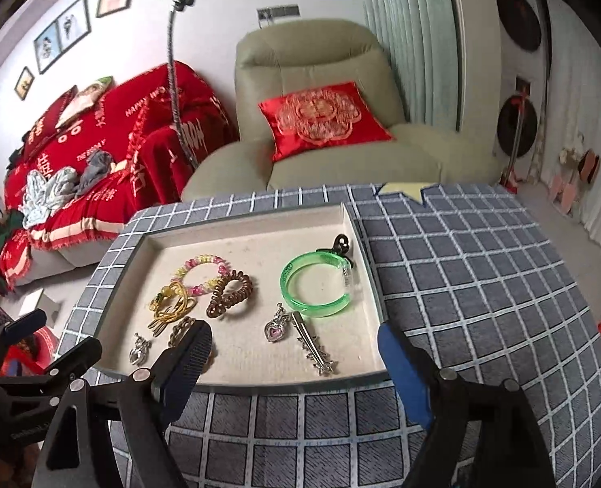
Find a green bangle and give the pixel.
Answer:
(318, 284)

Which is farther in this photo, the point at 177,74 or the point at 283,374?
the point at 177,74

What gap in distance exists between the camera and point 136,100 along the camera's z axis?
3.485 feet

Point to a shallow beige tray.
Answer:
(260, 241)

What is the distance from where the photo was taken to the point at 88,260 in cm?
98.8

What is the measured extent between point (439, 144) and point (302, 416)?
82.3 cm

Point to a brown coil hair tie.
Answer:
(231, 294)

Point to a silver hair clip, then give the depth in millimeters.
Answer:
(314, 348), 195 millimeters

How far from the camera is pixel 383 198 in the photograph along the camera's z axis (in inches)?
14.25

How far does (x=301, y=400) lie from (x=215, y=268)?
18.3 centimetres

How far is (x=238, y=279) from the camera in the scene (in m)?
0.256

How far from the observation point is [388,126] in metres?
0.994

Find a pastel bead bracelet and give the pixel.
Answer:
(203,271)

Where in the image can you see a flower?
[173,302]

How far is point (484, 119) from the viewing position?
32.55 inches

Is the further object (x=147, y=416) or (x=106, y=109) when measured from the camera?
(x=106, y=109)

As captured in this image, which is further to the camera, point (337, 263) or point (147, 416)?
point (337, 263)

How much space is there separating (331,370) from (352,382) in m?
0.028

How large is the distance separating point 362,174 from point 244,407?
583 millimetres

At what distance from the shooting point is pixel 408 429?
0.447 ft

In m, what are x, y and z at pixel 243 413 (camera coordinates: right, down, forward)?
(-0.045, 0.136, 0.163)

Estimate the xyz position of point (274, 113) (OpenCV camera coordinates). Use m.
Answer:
(-0.096, -0.506, 0.868)

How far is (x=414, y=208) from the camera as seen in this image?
0.334 m
